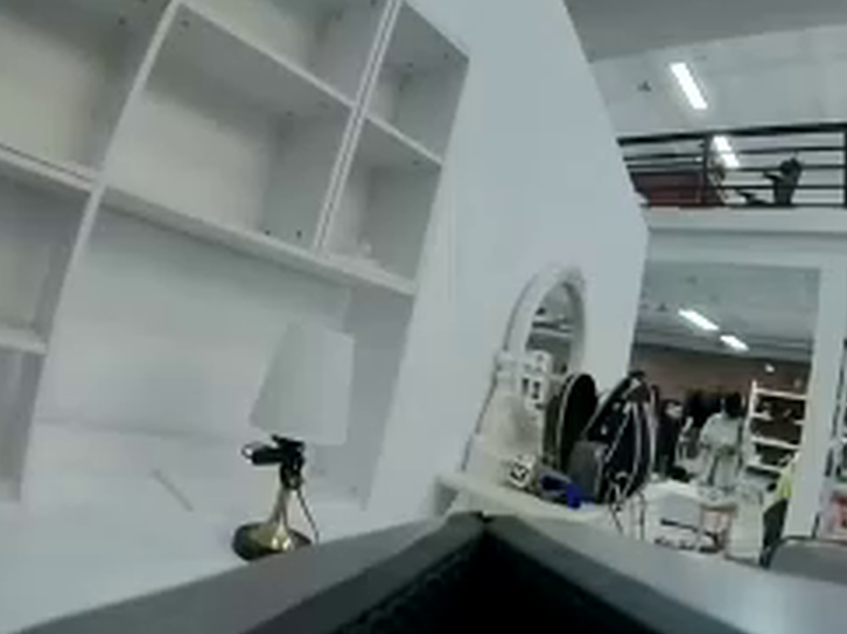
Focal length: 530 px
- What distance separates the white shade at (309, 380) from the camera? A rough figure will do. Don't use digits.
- Eighty centimetres.
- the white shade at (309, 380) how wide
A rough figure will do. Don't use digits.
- Fourteen centimetres.
